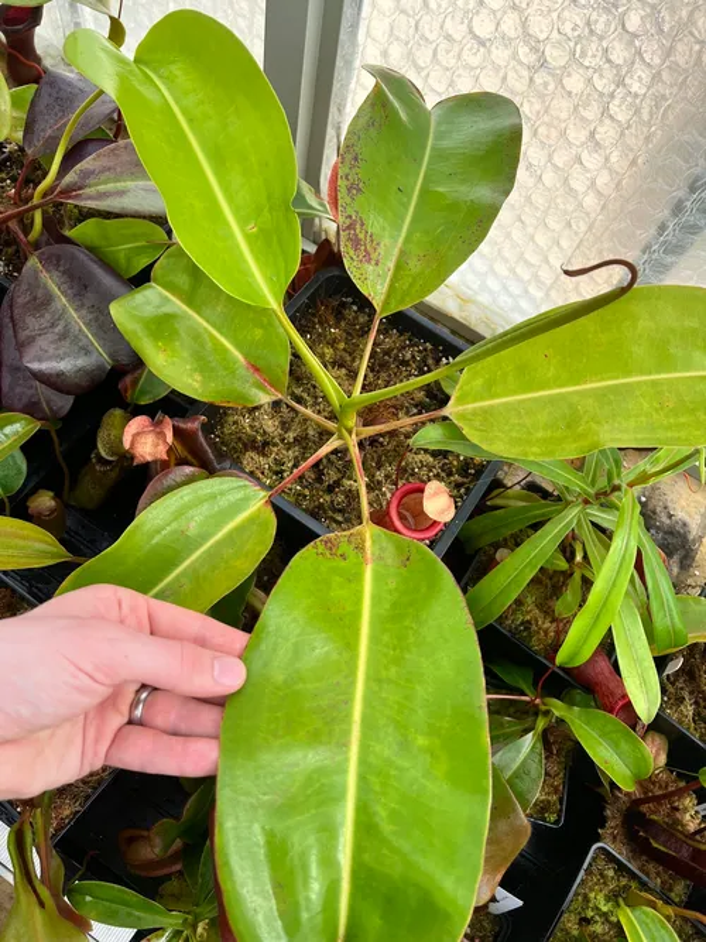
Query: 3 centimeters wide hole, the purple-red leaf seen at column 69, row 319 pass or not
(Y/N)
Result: N
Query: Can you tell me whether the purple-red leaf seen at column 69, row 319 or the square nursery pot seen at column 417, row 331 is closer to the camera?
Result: the purple-red leaf
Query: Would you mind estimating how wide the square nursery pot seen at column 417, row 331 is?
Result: 14.0 centimeters
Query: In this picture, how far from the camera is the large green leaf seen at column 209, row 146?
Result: 43.0 centimeters
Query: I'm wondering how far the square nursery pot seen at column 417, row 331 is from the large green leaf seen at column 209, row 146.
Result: 16.7 centimeters
